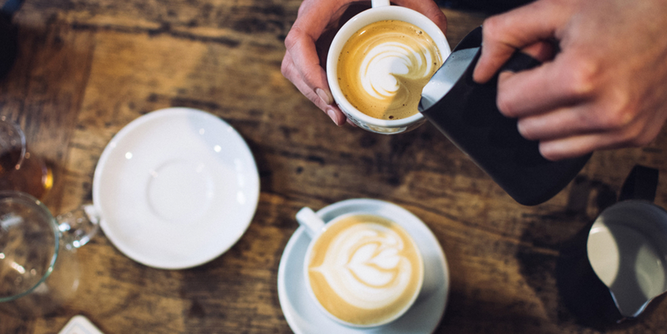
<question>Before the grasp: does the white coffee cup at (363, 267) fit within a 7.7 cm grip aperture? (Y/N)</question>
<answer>N</answer>
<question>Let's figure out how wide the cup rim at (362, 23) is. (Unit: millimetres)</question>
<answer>My estimate is 83 mm.</answer>
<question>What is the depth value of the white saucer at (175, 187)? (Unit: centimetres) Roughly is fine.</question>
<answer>The camera is 41 cm from the white saucer at (175, 187).</answer>
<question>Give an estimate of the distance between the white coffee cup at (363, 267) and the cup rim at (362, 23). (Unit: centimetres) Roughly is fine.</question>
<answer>Close to 19 cm.</answer>
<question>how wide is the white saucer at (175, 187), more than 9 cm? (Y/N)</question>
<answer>Y</answer>
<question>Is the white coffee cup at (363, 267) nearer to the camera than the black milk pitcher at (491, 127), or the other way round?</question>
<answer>The black milk pitcher is nearer the lens.</answer>
